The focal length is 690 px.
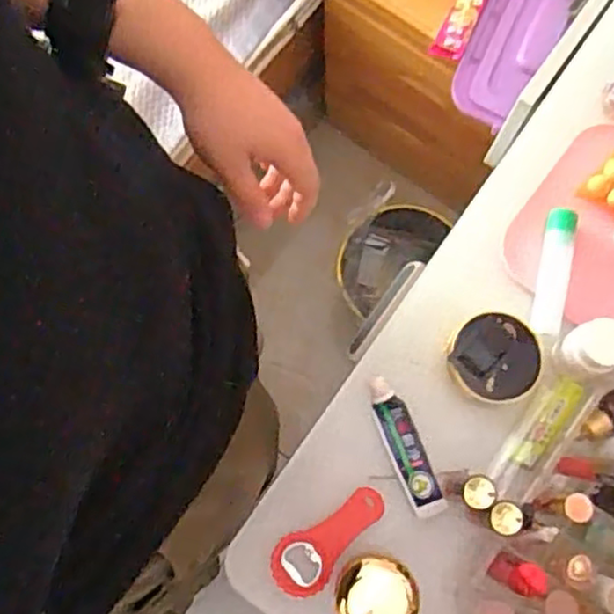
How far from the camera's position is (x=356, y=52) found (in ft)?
3.615

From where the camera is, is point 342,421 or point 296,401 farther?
point 296,401

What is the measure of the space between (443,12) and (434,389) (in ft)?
1.899

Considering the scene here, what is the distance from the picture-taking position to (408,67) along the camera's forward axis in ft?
3.389

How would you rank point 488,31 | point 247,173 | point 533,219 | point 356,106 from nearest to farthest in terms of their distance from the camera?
point 247,173 → point 533,219 → point 488,31 → point 356,106

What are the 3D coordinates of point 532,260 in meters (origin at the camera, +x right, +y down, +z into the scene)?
(0.195, -0.040, 0.593)

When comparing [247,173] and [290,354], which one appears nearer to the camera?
[247,173]

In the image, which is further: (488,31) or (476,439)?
(488,31)

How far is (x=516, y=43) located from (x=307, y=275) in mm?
552

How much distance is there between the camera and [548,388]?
0.557 metres

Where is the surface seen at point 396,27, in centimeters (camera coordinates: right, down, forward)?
(12.7, -39.6, 97.3)

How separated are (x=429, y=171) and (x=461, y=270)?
717 mm

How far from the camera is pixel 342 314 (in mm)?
1295

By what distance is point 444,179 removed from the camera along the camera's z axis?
50.43 inches

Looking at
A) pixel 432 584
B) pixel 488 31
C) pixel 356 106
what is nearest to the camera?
pixel 432 584

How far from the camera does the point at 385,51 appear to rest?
1038 millimetres

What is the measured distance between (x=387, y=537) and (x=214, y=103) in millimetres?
348

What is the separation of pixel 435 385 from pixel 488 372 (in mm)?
69

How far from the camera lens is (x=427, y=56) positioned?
980 mm

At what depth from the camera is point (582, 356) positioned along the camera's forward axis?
517 mm

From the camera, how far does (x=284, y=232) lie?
131.0 centimetres

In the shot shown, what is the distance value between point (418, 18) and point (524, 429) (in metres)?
0.626

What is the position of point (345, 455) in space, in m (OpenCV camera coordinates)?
(0.031, 0.120, 0.557)
